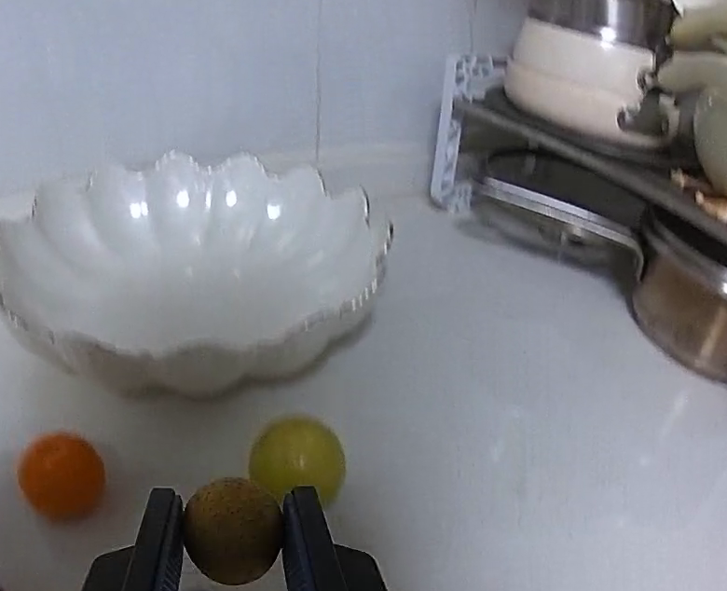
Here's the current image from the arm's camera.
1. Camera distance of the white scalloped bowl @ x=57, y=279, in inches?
15.4 in.
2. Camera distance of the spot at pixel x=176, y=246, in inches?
18.5 in.
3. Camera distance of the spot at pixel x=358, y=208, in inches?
17.3 in.
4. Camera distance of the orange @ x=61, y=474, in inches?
9.2 in.
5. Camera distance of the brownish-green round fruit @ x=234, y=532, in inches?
4.1 in.
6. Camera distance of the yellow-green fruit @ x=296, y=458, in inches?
10.2 in.
